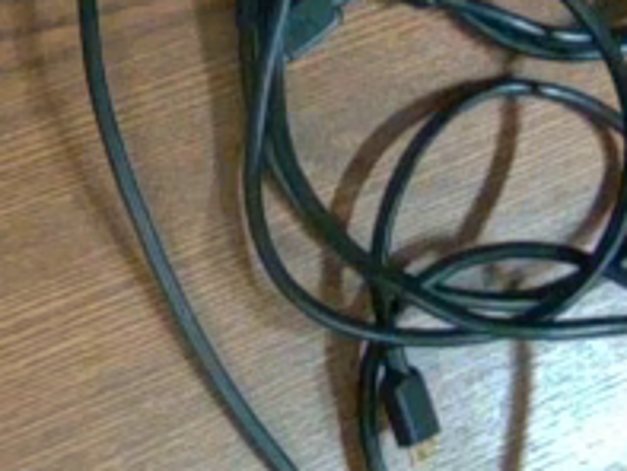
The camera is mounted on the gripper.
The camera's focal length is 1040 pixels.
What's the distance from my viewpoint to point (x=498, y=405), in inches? 13.6 in.
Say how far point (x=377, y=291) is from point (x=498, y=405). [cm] 5.6 cm.
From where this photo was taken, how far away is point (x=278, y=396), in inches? 12.4 in.
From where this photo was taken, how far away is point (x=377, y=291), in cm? 32.8 cm.
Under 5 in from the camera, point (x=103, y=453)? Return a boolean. False
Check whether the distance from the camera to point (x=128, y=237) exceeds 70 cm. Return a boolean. False
